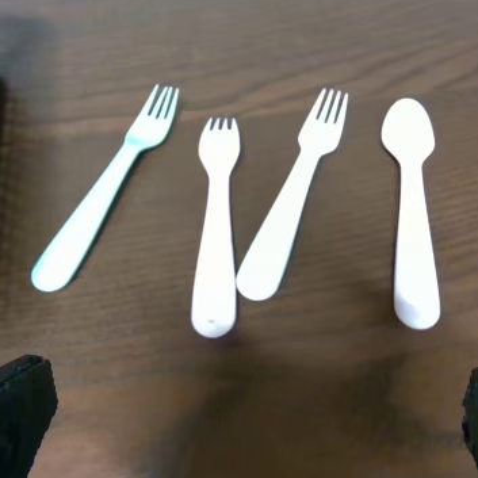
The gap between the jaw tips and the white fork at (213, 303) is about 5.1 in.
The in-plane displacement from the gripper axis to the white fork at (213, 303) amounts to 0.9 in left and 2.1 in down.
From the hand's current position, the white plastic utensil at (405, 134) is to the right.
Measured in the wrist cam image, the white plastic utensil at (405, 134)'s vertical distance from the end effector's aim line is 0.5 in up.
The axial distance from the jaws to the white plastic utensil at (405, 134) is 8.6 in.
